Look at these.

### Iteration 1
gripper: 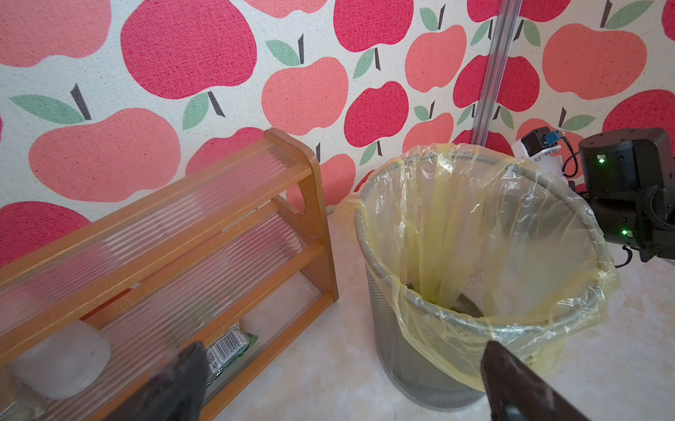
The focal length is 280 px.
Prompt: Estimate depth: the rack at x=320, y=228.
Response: about 40.3 centimeters

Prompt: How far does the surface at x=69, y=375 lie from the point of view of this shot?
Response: about 30.9 centimeters

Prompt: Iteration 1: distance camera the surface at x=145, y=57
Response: about 39.4 centimeters

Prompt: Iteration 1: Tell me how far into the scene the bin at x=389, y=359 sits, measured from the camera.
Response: about 40.4 centimeters


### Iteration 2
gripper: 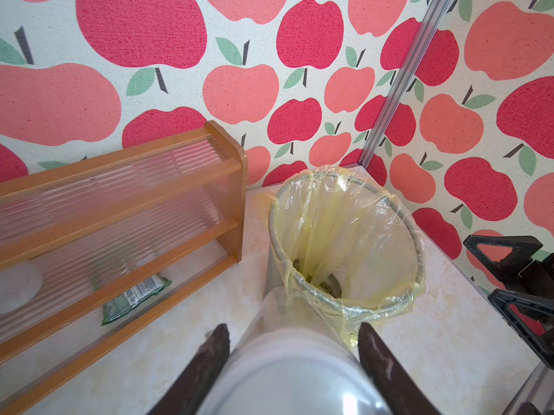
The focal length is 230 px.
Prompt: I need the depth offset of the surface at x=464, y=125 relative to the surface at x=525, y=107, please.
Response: about 11.8 centimeters

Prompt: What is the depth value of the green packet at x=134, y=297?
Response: about 46.0 centimeters

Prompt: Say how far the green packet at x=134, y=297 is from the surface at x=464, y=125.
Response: about 89.6 centimeters


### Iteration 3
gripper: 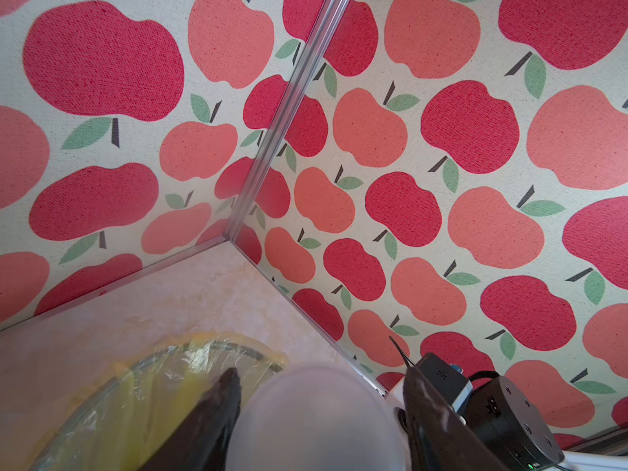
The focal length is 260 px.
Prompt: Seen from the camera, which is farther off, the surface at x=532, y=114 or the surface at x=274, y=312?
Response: the surface at x=274, y=312

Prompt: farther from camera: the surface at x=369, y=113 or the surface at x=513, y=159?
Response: the surface at x=369, y=113

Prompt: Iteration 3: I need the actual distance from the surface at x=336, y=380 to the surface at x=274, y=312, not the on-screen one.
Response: about 65.0 centimeters

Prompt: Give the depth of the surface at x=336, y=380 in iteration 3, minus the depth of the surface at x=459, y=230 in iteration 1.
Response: -28.8 centimeters

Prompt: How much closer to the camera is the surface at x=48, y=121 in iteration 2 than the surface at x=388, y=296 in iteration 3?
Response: 27.9 centimeters

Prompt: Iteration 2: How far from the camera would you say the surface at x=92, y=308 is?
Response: about 33.5 centimeters

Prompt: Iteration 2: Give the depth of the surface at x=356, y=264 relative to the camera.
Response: about 43.1 centimeters

